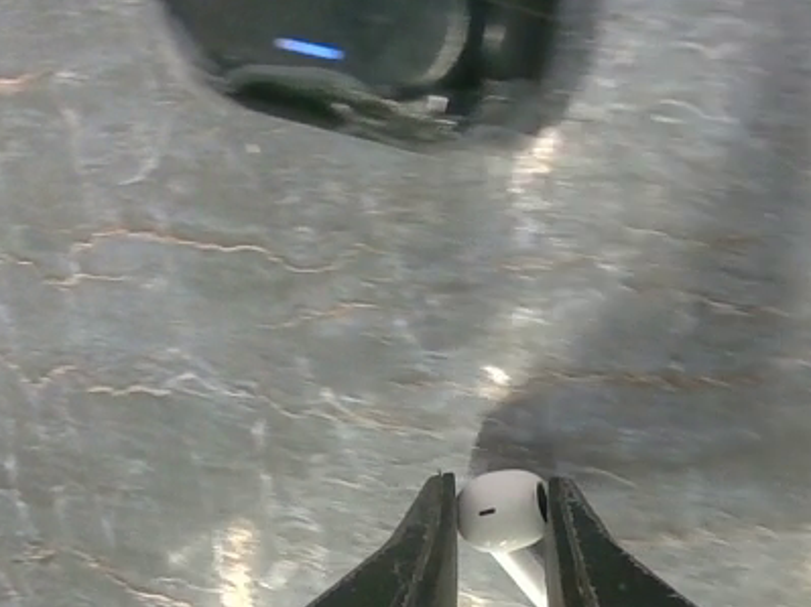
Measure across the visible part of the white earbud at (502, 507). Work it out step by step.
Physical size: about 1.5 cm
Endpoints: (502, 471), (502, 553)
Size in pixels = 553 - 471 = 82 px
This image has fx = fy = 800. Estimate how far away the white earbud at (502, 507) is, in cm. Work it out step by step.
Depth = focal length * physical size / size in pixels = 800 * 1.5 / 82 = 14.6 cm
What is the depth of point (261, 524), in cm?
18.2
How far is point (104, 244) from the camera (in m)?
0.169
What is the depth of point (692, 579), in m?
0.154
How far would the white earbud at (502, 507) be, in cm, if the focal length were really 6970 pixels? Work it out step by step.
Depth = focal length * physical size / size in pixels = 6970 * 1.5 / 82 = 127.5 cm
